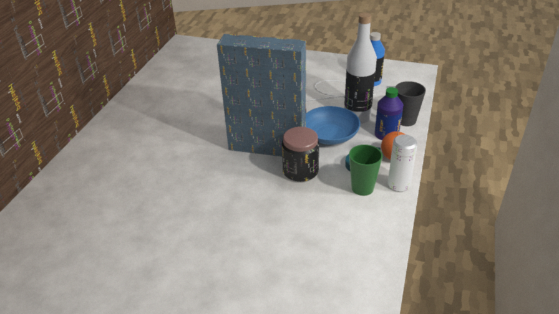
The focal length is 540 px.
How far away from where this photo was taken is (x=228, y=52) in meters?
1.22

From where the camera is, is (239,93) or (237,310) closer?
(237,310)

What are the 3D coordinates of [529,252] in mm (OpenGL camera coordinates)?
(662, -253, -1420)

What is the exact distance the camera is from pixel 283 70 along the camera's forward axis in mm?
1213

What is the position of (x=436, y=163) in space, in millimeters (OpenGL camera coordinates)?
(684, -29, -2344)

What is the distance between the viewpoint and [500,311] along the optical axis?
1.67m

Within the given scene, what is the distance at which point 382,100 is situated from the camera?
136.6 cm

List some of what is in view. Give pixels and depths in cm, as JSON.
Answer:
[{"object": "cup", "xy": [362, 172], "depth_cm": 119.9}, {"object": "bowl", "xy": [332, 124], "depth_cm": 147.3}, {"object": "box", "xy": [261, 90], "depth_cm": 126.2}, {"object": "bottle", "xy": [360, 72], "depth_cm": 137.6}]

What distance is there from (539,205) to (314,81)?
2.364 ft

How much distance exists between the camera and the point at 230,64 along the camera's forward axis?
4.055 feet

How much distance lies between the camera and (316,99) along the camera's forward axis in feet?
5.16

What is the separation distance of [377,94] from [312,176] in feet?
1.41

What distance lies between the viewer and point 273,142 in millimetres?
1352

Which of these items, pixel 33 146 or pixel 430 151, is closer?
pixel 33 146

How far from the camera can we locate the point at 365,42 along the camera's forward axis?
52.99 inches

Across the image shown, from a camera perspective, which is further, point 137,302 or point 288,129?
point 288,129

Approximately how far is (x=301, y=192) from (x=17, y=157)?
67.7 cm

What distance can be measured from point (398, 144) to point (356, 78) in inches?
10.87
